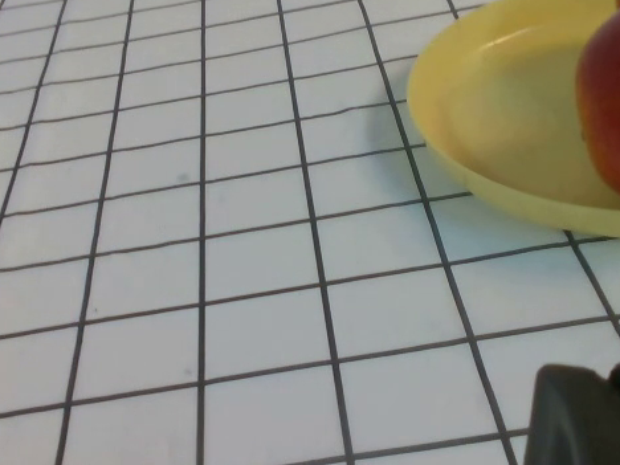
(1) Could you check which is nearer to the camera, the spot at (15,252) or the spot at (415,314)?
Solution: The spot at (415,314)
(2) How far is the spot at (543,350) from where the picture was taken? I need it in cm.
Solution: ~27.7cm
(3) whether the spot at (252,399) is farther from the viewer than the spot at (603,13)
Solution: No
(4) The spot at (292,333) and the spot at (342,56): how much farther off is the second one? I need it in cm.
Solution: ~15.0cm
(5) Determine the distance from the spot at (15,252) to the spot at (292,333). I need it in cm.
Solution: ~14.1cm
